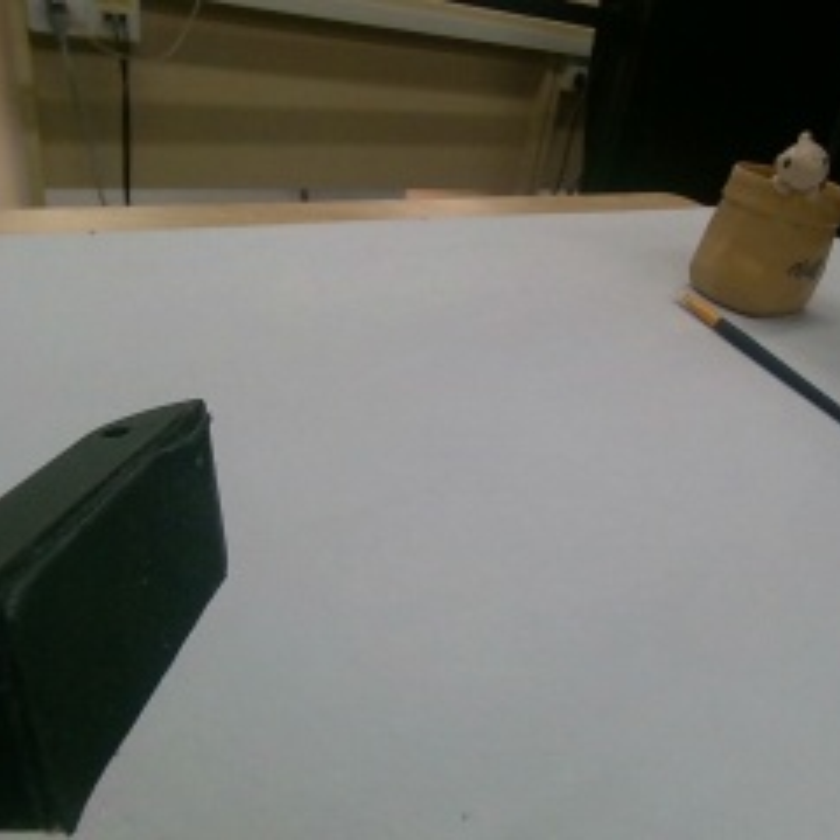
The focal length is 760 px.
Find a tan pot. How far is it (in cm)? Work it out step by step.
Location: (757, 260)
Opposite edges: (713, 219), (823, 263)
Apparent span = sqrt((823 - 713)**2 + (263 - 219)**2) = 118 px
True span ~ 7.1 cm
Depth = focal length * true span / apparent span = 760 * 7.1 / 118 = 45.7 cm
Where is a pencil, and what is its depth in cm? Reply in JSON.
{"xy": [740, 341], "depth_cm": 40.9}
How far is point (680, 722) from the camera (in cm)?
19.1
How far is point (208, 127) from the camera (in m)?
1.503
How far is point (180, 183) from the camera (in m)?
1.524
